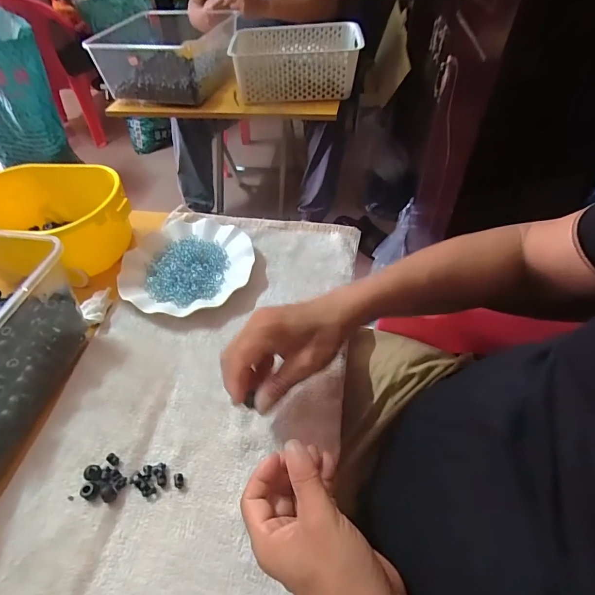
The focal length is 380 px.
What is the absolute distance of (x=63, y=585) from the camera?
0.991 feet

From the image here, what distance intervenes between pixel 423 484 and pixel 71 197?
0.631m

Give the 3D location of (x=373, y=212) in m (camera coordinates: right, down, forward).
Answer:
(0.273, -0.308, 1.414)

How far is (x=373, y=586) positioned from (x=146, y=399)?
279mm

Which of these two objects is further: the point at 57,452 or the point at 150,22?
the point at 150,22

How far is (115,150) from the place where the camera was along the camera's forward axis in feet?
6.237

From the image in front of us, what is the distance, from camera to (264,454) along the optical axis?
0.371m

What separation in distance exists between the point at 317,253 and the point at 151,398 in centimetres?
30.7

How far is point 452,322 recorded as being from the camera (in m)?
0.507

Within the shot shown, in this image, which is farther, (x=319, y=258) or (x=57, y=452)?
(x=319, y=258)

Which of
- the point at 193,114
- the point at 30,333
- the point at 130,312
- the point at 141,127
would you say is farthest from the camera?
the point at 141,127

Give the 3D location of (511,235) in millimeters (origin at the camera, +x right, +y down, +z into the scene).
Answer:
(228, -67, 430)

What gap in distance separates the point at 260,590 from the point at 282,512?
0.061m

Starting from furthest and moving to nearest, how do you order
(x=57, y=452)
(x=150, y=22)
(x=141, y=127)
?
(x=141, y=127) → (x=150, y=22) → (x=57, y=452)

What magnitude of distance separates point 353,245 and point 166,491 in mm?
400

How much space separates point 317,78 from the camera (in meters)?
0.907

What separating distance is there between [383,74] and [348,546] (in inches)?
67.89

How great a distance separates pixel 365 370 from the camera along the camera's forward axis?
1.644 ft

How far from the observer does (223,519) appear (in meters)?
0.335

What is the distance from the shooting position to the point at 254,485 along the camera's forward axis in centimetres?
31.0

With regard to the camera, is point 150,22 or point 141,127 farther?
point 141,127

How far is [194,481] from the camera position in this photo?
35.6cm

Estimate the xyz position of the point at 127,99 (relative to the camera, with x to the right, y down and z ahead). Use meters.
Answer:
(-0.435, -0.507, 0.945)
